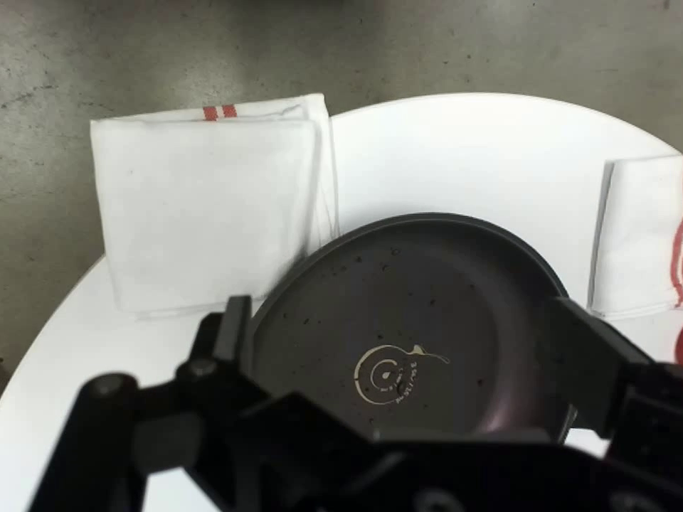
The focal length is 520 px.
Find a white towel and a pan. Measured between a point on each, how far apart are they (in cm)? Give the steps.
White towel: pixel (671, 251), depth ~ 49.7 cm
Pan: pixel (393, 326), depth ~ 45.9 cm
Gap across the image ~ 28.0 cm
Depth gap = 49.7 - 45.9 = 3.8 cm
Total distance = sqrt(gap across the image**2 + depth gap**2) = sqrt(28.0**2 + 3.8**2) = 28.3 cm
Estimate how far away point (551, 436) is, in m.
0.462
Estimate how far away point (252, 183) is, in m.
0.383
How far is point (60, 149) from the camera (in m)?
1.057
